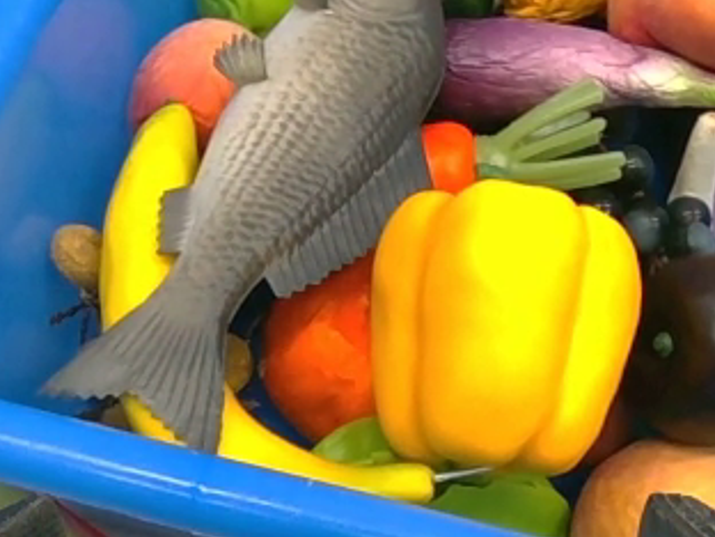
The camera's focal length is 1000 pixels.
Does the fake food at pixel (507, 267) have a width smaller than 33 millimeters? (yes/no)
no
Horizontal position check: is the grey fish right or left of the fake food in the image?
left
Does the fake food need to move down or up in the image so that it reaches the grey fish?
up
